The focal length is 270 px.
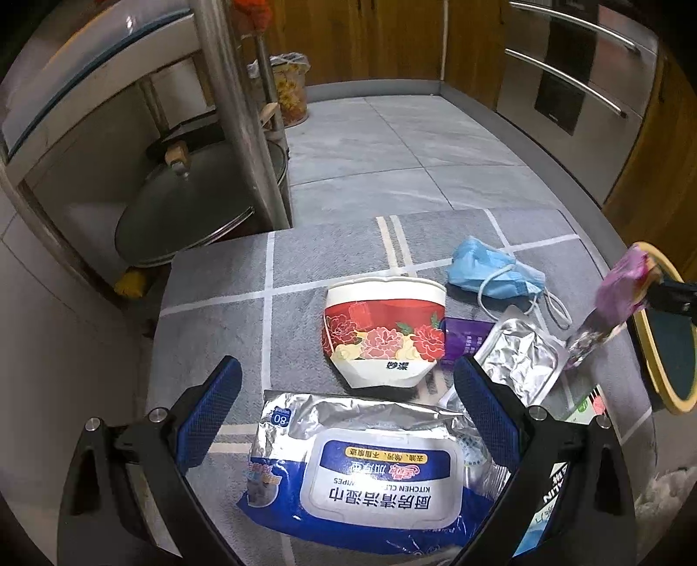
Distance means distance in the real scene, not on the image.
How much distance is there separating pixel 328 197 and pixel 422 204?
0.781ft

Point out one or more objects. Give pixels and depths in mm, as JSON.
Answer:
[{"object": "floral paper cup", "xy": [384, 331], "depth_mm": 177}, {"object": "blue mask", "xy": [487, 270], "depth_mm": 201}, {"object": "wipes pack", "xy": [366, 474], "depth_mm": 128}]

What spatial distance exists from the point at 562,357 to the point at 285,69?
108.1cm

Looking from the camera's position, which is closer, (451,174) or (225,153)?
(225,153)

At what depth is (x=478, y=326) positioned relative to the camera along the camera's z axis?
0.182 m

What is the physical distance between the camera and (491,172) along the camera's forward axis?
705mm

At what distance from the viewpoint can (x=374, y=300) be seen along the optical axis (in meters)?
0.189

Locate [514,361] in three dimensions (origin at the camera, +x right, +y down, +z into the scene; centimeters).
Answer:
(12.1, 5.4, 15.9)

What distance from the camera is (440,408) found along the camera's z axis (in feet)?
0.504

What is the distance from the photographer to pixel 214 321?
219mm

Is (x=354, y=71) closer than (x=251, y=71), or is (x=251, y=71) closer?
(x=251, y=71)

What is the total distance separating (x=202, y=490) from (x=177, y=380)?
0.097 meters

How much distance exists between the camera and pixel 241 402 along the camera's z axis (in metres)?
0.180

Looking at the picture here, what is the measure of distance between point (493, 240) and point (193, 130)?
604mm

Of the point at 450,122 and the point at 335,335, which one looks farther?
the point at 450,122

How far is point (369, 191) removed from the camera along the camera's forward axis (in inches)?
25.95

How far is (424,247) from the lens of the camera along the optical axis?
25.1 cm

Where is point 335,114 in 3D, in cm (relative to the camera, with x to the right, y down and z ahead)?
(-4.4, -73.4, 98.2)
